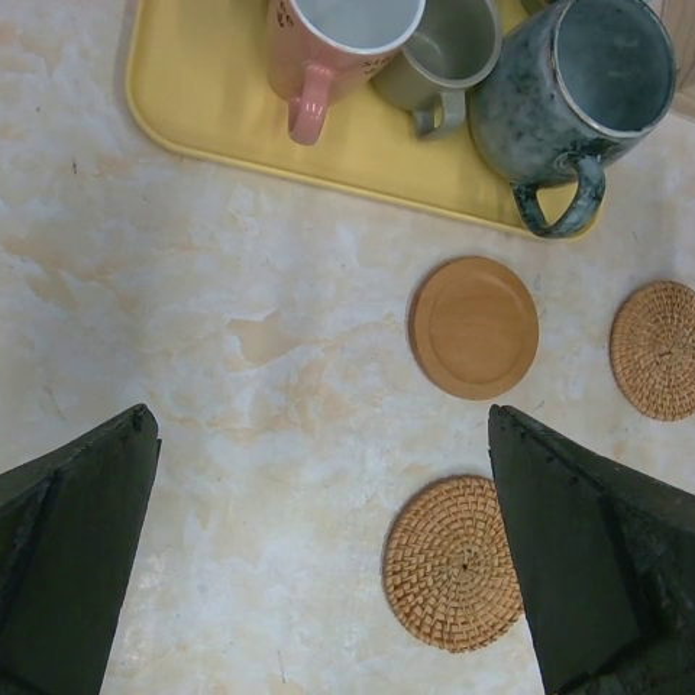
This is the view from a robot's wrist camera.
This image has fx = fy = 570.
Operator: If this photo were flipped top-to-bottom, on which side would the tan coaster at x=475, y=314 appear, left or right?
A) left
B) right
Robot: B
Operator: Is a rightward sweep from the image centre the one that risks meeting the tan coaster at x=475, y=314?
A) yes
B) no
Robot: A
